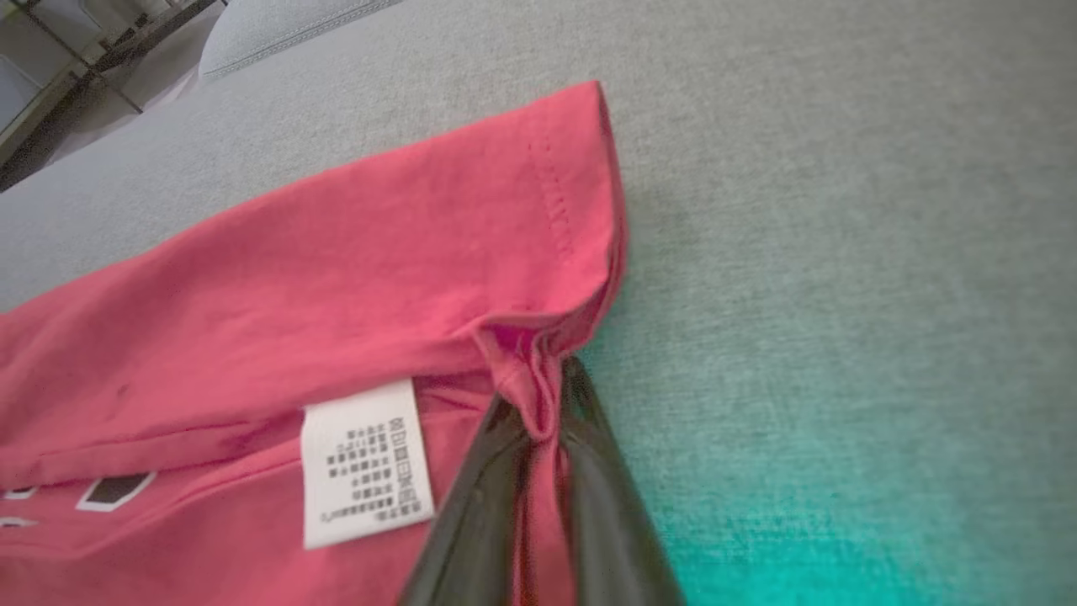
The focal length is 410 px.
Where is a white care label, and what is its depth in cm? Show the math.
Pixel: (367, 463)
Opposite edges: (346, 398), (371, 534)
Apparent size = √((371 - 346)² + (534 - 398)²) = 138 px
Real size ≈ 3.1 cm
Distance from the camera = focal length × real size / apparent size = 410 × 3.1 / 138 = 9.2 cm
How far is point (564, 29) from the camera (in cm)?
16.2
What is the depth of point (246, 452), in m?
0.104
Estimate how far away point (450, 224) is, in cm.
10.7
